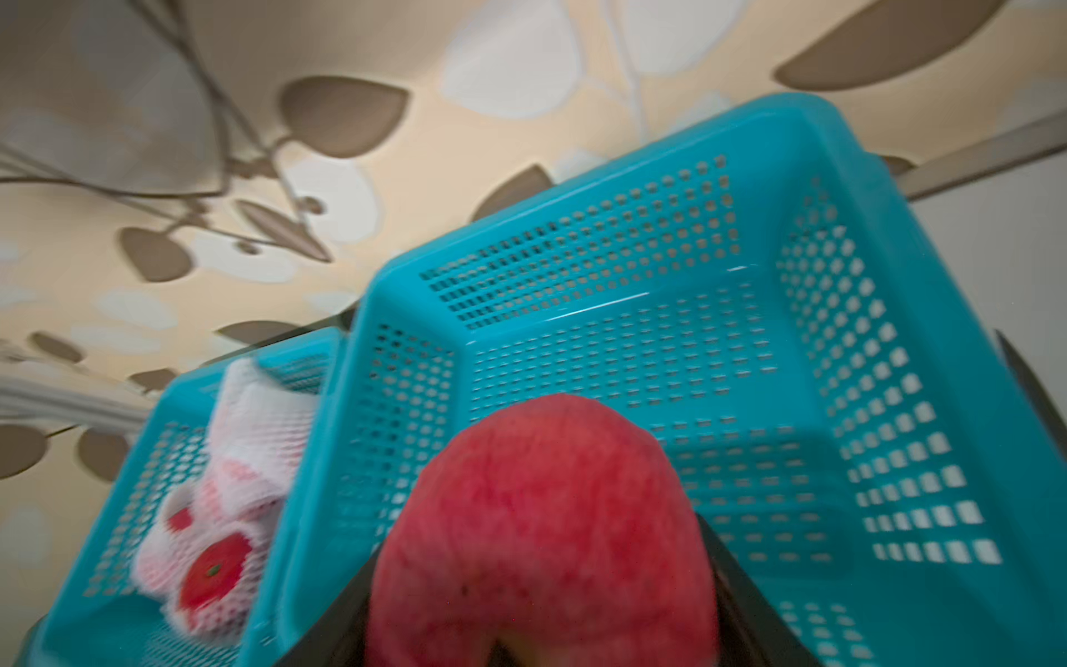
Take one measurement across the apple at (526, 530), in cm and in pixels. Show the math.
Physical size: about 5.5 cm
Edge pixels: (392, 530), (699, 530)
Size in the image = 699 - 392 = 307 px
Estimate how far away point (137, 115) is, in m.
0.228
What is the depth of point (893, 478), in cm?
16.9
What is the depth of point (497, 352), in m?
0.363
